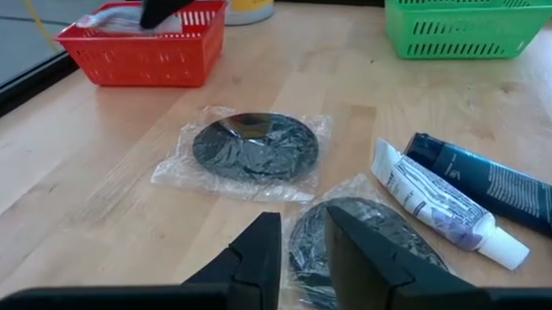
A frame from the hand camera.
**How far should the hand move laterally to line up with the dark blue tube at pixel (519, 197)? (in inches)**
Around 5 in to the right.

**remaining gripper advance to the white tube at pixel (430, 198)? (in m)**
The white tube at pixel (430, 198): 0.07 m.

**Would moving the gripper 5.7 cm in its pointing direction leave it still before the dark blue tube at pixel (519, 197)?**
yep

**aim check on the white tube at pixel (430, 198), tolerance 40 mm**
nope

